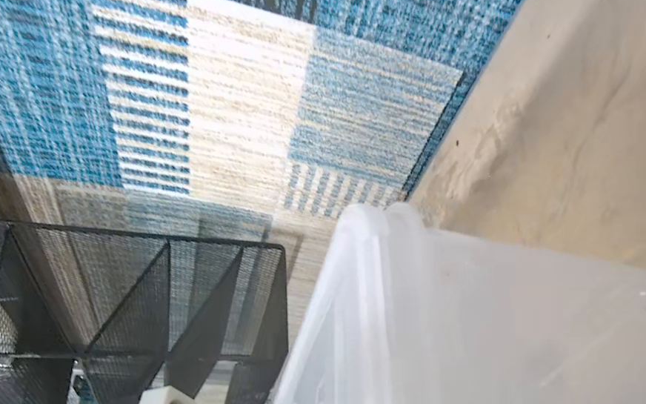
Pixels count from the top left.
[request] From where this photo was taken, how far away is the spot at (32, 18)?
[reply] approximately 15.4 inches
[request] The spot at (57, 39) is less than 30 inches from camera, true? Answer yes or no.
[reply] yes
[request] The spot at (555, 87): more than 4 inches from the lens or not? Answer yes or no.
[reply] yes
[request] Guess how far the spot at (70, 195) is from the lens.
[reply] approximately 21.5 inches
